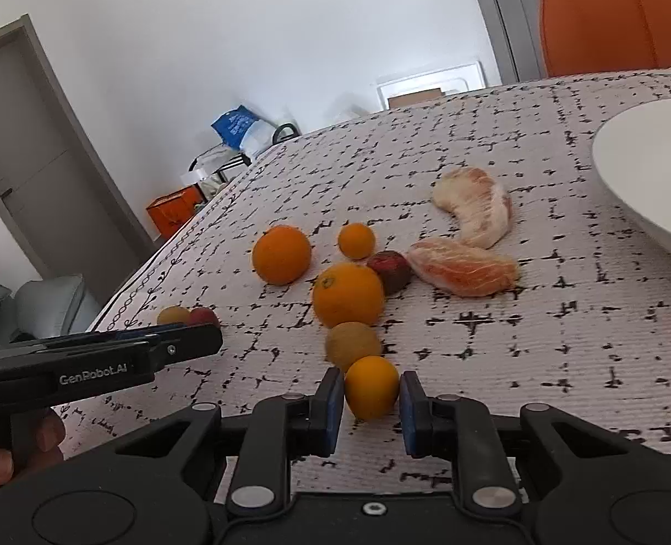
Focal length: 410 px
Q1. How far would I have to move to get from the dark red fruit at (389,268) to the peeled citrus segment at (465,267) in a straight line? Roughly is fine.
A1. about 5 cm

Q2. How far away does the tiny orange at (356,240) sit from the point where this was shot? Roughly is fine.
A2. about 26 cm

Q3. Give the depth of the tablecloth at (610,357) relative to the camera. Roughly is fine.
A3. about 14 cm

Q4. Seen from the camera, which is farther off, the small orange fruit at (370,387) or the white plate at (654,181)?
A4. the white plate

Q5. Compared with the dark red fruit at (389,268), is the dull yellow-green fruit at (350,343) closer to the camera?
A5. yes

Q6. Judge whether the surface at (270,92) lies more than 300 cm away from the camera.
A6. no

